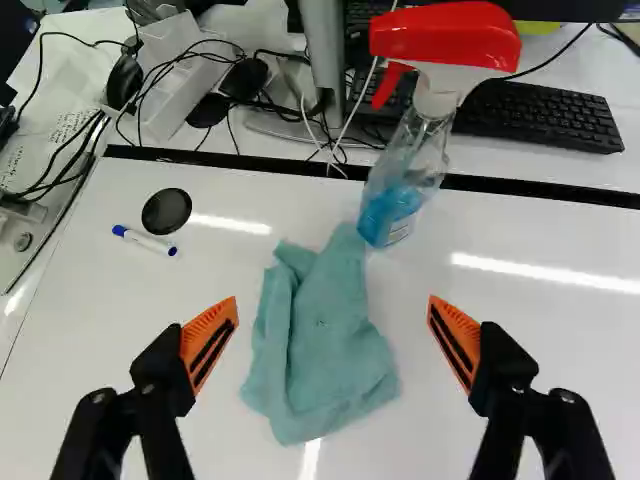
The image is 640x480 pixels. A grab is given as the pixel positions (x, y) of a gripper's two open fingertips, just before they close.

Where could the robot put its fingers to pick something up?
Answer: [[140, 251], [151, 231]]

